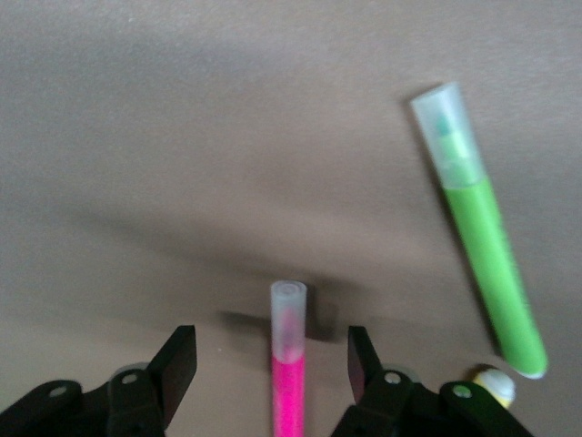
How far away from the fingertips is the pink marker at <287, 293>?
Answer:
about 1.3 in
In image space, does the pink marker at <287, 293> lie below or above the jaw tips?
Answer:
above
